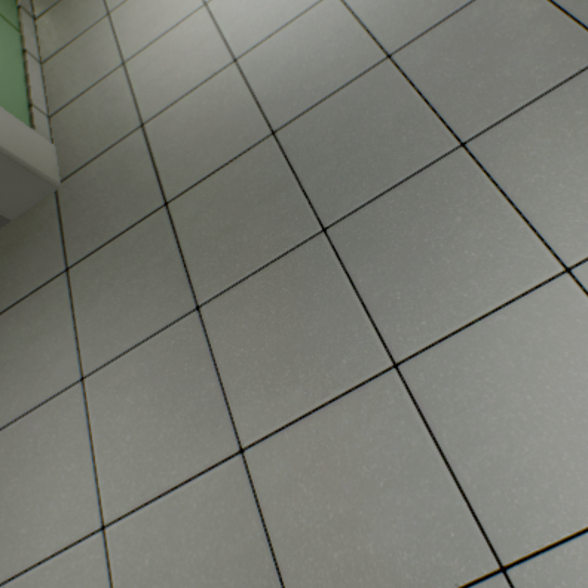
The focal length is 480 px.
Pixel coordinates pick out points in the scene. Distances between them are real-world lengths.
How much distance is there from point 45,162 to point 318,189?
1373mm

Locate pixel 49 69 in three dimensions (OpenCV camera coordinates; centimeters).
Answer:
(-135, -126, 266)

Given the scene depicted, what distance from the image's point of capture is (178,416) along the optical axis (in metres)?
1.51

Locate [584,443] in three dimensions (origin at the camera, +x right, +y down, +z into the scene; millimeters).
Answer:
(645, 328, 1033)

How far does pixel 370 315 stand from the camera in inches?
53.2

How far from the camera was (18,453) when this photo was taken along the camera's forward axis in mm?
1741

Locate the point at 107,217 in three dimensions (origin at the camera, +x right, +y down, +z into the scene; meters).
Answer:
(-0.76, -0.32, 2.00)

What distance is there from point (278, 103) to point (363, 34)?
411 millimetres

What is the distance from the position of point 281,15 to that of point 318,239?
1137mm

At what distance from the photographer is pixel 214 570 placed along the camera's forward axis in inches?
51.1

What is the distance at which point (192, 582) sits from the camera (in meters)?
1.31

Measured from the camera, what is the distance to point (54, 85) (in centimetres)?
258

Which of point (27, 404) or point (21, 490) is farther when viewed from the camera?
point (27, 404)

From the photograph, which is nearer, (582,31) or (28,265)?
(582,31)

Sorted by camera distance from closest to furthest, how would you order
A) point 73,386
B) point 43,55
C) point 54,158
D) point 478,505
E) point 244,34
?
point 478,505 < point 73,386 < point 244,34 < point 54,158 < point 43,55

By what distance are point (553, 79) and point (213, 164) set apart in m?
1.20

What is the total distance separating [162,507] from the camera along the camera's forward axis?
1.43m

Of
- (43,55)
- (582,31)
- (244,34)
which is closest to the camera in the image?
(582,31)

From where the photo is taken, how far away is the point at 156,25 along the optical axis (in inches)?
93.3

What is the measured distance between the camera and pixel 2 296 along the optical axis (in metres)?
2.10

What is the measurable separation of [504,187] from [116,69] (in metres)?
2.01

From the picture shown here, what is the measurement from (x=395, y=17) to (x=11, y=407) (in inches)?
80.1

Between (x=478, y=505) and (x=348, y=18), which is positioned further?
(x=348, y=18)
